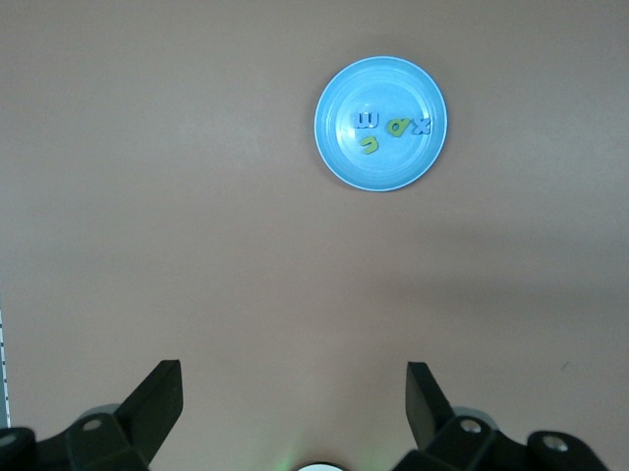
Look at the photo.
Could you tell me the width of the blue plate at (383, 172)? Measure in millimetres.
200 millimeters
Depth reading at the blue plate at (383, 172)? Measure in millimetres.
601 millimeters
